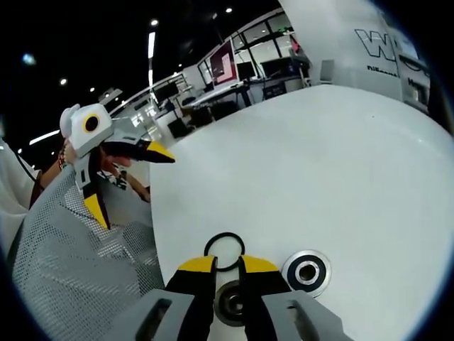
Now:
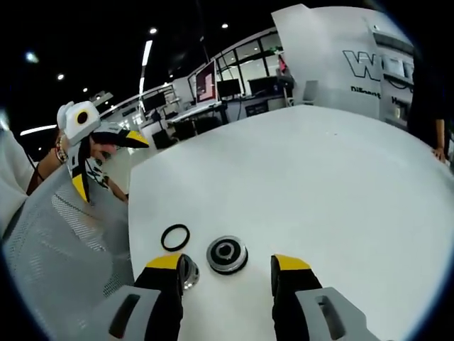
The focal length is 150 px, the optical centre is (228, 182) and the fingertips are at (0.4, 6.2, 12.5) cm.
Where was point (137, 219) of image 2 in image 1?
[163, 222]
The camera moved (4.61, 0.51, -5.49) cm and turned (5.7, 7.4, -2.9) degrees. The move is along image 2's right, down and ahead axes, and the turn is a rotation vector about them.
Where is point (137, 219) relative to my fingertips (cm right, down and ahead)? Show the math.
Match in image 1: (163, 222)
Lens distortion: too large to triangulate
Depth by eye ≈ 24.2 cm
Right of the camera ≈ -17.3 cm
Down from the camera ≈ 6.9 cm
Offset = (right, down, depth) - fingertips = (-17.3, 6.9, 24.2) - (0.4, 6.2, 12.5) = (-17.7, 0.7, 11.7) cm
Would closing now pinch that exact spot? no
